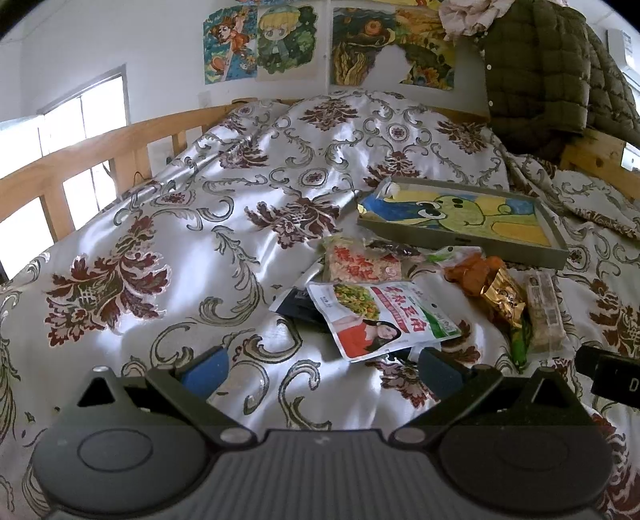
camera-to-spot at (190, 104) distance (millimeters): 1124
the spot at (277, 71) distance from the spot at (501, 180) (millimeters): 996
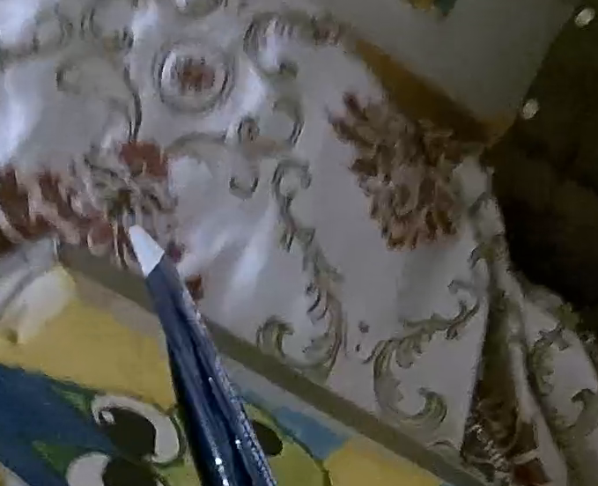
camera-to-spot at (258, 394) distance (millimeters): 379
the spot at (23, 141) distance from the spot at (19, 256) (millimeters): 92
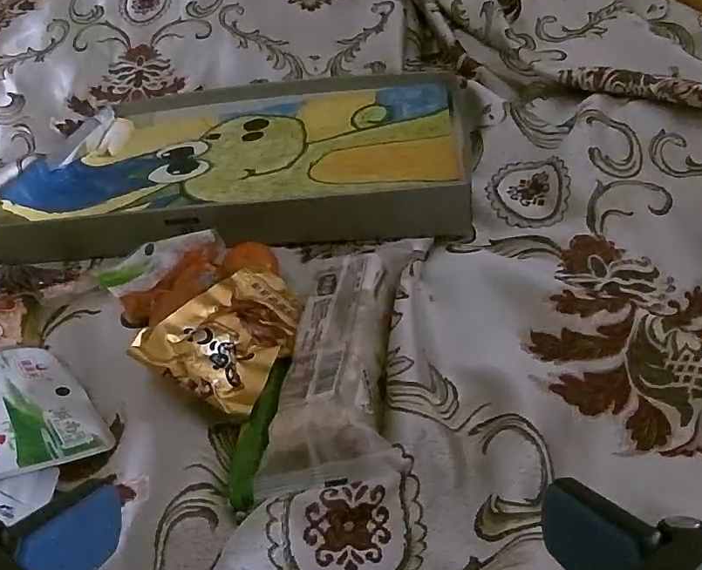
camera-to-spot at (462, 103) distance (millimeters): 570
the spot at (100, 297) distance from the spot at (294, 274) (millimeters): 122
